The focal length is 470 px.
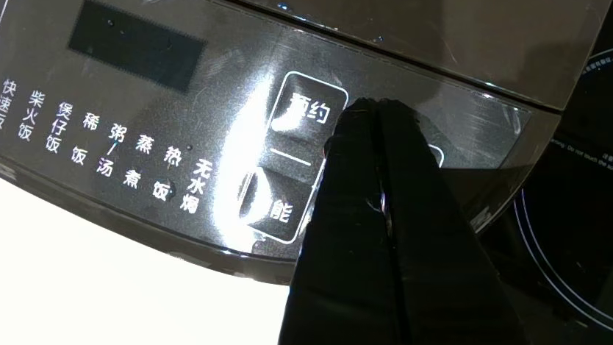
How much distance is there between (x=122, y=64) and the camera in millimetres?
156

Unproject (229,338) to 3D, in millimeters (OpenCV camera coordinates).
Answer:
(-48, 105, 311)

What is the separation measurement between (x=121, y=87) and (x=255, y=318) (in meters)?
0.195

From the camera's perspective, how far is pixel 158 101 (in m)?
0.153

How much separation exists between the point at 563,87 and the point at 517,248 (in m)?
0.165

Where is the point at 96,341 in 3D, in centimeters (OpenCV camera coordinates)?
(-13.8, 11.2, 33.2)

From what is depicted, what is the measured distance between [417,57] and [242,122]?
0.057 meters

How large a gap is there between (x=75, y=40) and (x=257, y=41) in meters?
0.062

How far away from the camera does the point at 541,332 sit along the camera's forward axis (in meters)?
0.272

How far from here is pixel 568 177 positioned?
0.888ft

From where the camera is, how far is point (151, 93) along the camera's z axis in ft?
0.504

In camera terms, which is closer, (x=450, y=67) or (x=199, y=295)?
(x=450, y=67)

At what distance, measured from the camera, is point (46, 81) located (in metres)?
0.161

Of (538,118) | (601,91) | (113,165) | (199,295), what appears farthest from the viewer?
(199,295)

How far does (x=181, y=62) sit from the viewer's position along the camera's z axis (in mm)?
152

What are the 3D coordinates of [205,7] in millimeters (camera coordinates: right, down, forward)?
(-32, -53, 151)

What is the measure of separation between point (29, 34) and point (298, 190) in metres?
0.106

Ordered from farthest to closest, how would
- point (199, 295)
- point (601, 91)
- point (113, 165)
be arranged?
point (199, 295) > point (601, 91) > point (113, 165)

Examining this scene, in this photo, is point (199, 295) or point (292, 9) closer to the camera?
point (292, 9)

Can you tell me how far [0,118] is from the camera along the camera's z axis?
0.165 meters

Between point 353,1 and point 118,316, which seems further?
point 118,316

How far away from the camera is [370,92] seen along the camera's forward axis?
141mm

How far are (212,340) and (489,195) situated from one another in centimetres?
23.2
